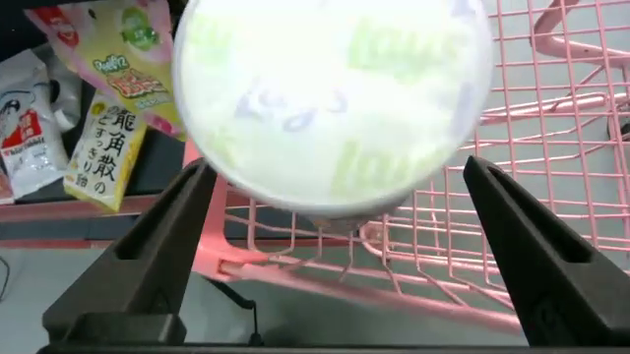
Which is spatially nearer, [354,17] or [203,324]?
[354,17]

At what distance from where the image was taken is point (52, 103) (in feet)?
1.684

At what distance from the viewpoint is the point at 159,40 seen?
10.11 inches

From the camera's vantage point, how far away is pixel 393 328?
798mm

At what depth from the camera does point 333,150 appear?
59 millimetres

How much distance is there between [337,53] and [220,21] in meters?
0.025

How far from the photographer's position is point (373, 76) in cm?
6.0

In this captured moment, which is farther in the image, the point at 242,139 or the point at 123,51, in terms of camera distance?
the point at 123,51

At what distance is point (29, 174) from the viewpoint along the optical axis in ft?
1.685

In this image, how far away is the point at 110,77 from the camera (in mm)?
320

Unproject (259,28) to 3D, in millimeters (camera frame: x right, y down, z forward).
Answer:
(-11, -30, 64)

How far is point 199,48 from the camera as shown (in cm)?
6.4

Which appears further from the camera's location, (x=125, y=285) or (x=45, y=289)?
(x=45, y=289)

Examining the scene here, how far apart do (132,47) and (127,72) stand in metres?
0.035

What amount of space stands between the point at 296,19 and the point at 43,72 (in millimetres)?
632

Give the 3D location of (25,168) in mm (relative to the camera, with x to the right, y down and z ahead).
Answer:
(-464, -13, 513)

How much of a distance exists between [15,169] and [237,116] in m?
0.657
